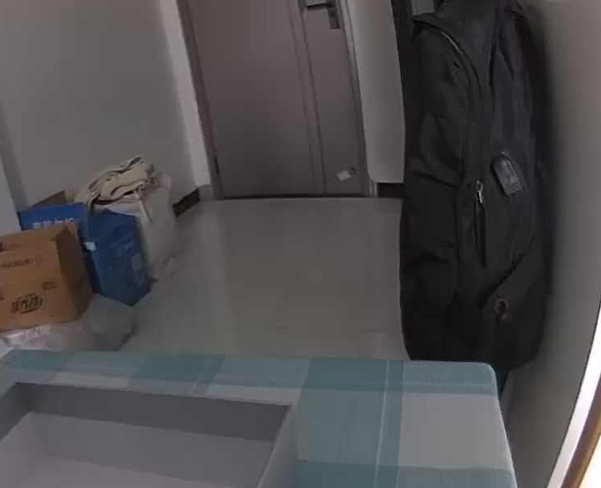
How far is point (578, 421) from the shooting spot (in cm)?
37.9

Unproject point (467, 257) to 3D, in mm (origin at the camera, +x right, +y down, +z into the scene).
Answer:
(171, 6, 498)

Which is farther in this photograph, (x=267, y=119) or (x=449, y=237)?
(x=267, y=119)

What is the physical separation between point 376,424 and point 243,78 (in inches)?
95.62

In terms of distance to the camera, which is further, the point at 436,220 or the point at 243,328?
the point at 243,328

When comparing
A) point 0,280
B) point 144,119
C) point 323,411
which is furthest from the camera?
point 144,119

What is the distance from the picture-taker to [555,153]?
0.45 metres

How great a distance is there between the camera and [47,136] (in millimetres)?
1539

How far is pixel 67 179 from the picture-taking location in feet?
5.38

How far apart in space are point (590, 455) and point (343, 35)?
2.29m

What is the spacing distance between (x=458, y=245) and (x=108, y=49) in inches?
73.68

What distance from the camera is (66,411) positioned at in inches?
10.46

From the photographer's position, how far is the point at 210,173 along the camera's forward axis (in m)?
2.71

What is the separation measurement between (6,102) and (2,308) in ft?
2.24

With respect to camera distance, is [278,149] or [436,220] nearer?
[436,220]

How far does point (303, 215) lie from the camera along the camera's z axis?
2349 mm

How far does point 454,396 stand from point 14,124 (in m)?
1.52

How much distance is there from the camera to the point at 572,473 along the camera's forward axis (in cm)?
39.5

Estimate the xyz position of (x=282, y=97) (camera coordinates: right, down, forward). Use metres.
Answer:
(-0.060, -0.756, 2.508)

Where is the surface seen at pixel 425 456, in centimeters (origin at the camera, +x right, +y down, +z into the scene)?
(7.8, 11.9, 27.2)

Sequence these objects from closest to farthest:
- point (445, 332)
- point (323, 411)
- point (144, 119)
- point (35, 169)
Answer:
1. point (323, 411)
2. point (445, 332)
3. point (35, 169)
4. point (144, 119)

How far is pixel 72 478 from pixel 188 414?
97mm

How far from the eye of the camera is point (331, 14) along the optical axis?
230.4 centimetres
